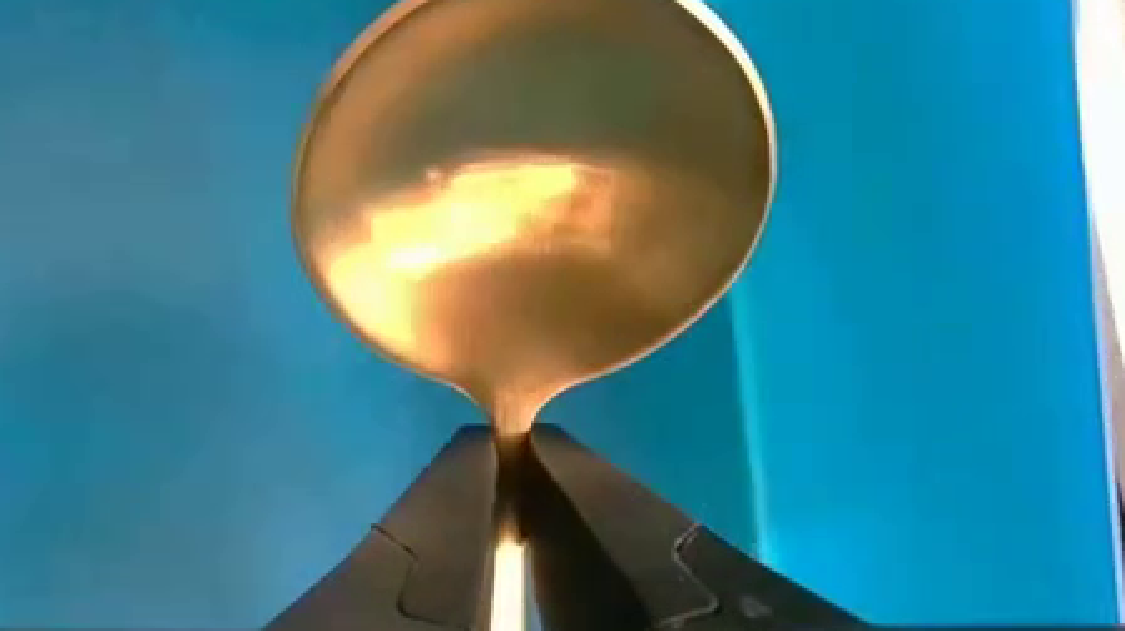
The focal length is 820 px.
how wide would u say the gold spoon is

It measures about 0.059 meters.

